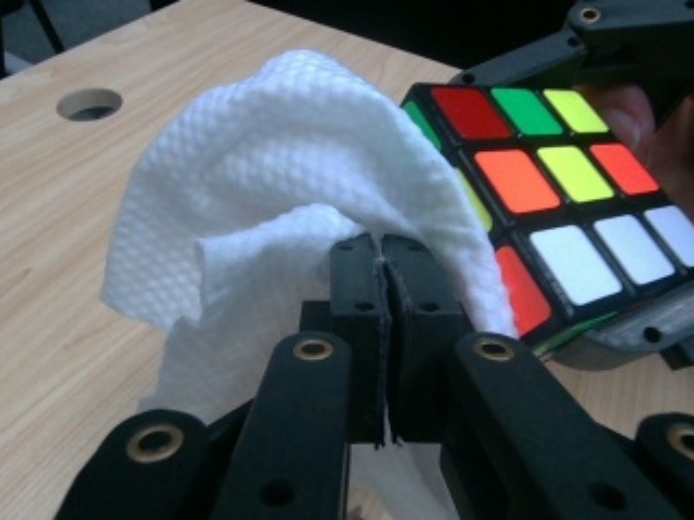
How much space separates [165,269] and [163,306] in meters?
0.01

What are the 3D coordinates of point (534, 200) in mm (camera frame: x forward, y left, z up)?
(86, -34, 11)

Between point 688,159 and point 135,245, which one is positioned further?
point 688,159

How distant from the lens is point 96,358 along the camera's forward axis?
9.08 inches

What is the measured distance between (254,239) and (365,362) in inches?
1.46

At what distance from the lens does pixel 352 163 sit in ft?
0.31

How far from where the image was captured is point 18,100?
36.6 cm

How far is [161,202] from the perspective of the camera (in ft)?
0.36

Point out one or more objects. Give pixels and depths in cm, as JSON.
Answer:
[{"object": "white wipe", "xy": [296, 204], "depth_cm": 9.9}]

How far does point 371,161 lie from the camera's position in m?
0.09

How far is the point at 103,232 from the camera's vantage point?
284 mm

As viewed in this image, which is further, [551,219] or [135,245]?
[135,245]

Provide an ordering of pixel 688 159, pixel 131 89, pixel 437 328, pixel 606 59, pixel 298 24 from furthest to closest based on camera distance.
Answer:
pixel 298 24 → pixel 131 89 → pixel 688 159 → pixel 606 59 → pixel 437 328

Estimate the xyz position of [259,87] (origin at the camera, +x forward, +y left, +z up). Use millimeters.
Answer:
(94, 18, 35)

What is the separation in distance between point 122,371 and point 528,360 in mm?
215

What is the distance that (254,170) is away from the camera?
0.10 metres

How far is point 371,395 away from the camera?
2.98 inches

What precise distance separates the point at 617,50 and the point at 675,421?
10.3cm
